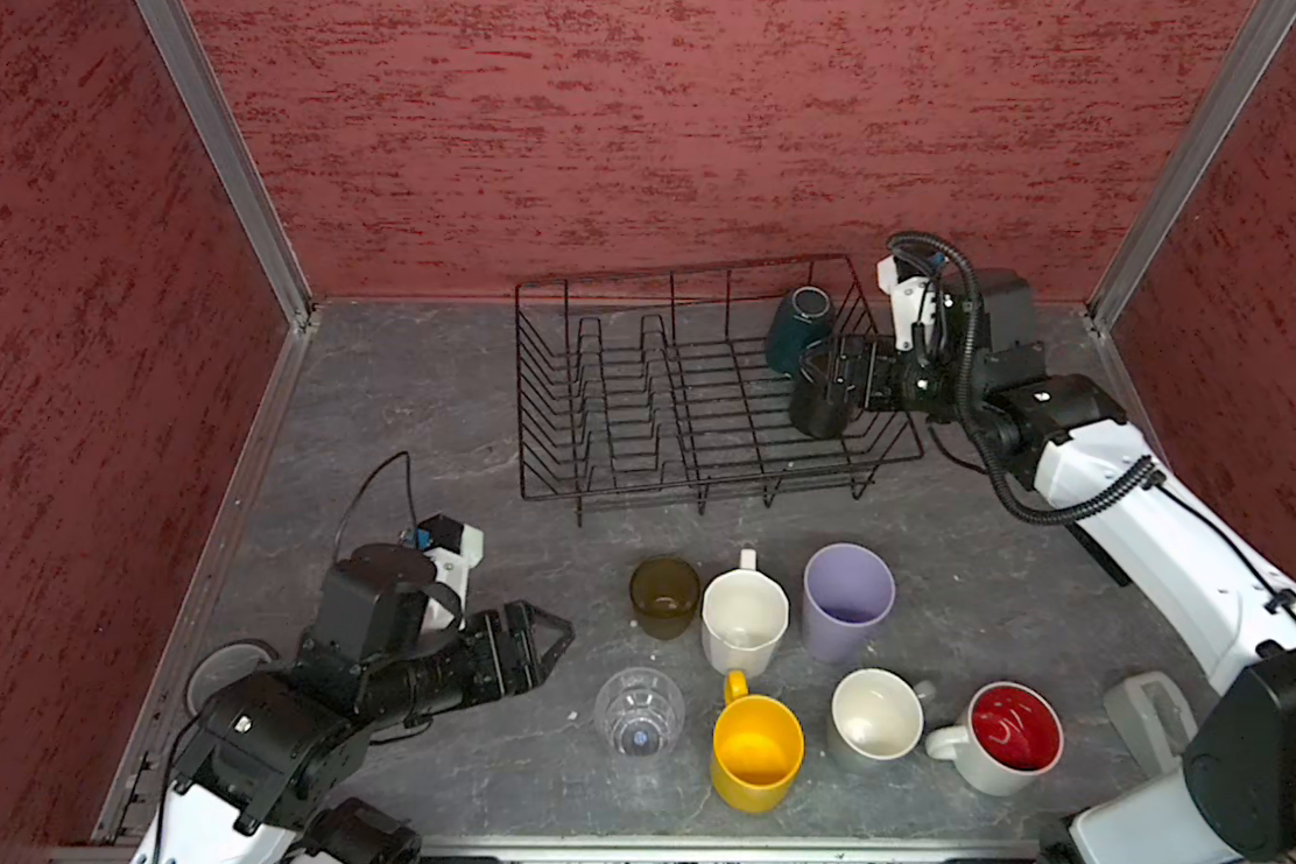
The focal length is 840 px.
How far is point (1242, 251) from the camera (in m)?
1.000
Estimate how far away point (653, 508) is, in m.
1.019
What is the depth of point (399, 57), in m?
0.969
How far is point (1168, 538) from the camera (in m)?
0.508
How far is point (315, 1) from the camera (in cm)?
92.5
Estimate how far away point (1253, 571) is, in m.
0.479
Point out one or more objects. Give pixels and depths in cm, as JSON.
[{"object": "clear glass cup", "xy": [640, 711], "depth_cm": 85.7}, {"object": "dark green ceramic mug", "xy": [808, 316], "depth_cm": 105.0}, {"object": "black mug", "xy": [828, 415], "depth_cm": 105.7}, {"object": "cream white mug", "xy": [877, 711], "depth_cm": 82.2}, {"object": "lilac plastic cup", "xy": [847, 588], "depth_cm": 85.1}, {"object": "yellow mug", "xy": [758, 743], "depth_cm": 83.3}]
